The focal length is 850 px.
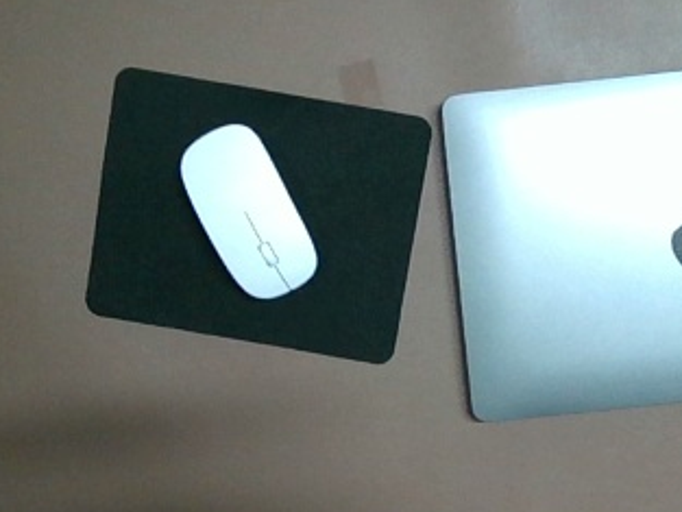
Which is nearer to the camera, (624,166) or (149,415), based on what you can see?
(624,166)

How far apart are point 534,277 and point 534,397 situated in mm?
78

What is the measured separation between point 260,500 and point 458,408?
0.482 ft

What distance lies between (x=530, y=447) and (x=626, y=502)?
0.244ft

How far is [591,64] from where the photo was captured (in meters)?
0.54

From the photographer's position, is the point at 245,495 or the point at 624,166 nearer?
the point at 624,166

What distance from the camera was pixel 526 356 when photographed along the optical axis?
0.54 m

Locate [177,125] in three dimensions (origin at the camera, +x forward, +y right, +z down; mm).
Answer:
(560, -103, -82)

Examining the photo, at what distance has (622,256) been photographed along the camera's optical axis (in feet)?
1.73

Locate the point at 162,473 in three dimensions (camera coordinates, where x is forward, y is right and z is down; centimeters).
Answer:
(56.7, -11.9, 14.7)

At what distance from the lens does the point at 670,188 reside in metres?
0.53

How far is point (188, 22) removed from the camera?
0.56 m

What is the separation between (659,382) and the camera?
528 mm

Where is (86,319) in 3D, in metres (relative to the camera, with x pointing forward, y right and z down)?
(0.570, -0.167, 0.043)

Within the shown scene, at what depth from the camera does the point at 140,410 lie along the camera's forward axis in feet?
1.86

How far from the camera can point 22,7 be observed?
569 mm

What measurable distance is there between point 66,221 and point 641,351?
1.257 feet

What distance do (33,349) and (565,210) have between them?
0.36 meters

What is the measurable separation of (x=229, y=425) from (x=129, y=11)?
27.3 centimetres

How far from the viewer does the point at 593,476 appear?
21.20 inches
